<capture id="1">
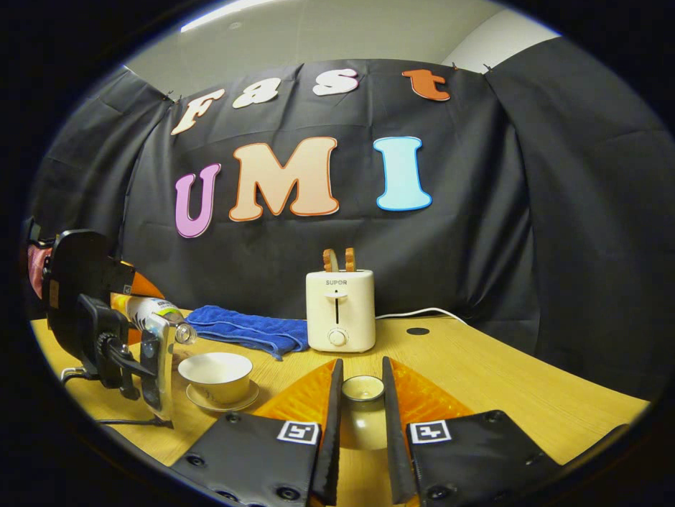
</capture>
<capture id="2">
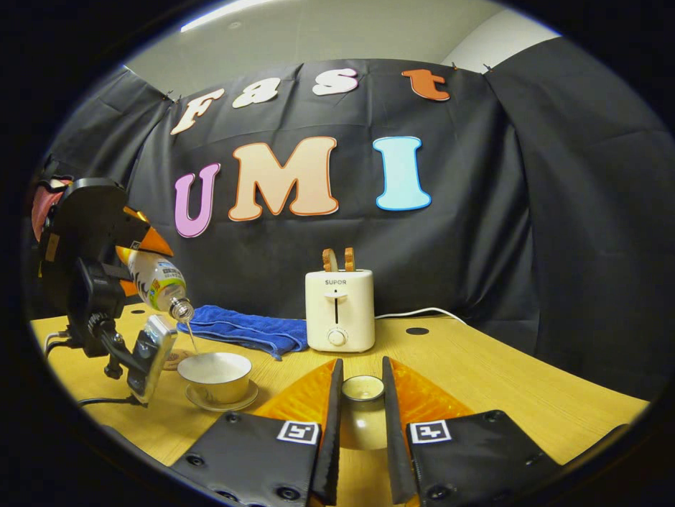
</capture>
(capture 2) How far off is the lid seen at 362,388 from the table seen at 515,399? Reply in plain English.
Close to 9.1in.

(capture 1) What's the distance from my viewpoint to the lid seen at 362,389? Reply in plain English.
The lid seen at 362,389 sits about 4.6in away.

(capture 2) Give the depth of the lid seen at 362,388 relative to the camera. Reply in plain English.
I'd say 4.6in.

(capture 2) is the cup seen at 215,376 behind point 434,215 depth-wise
No.

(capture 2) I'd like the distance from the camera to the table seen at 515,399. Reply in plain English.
Looks like 6.3in.

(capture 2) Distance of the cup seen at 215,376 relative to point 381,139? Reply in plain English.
Somewhere around 34.9in.

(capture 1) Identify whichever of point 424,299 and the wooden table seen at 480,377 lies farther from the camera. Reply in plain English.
Looks like point 424,299.

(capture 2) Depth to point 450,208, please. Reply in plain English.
Its depth is about 25.2in.

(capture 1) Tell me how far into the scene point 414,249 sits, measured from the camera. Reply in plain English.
26.5in, roughly.

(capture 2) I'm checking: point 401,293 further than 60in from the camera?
No.

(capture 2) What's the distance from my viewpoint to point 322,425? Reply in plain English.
2.6in or so.

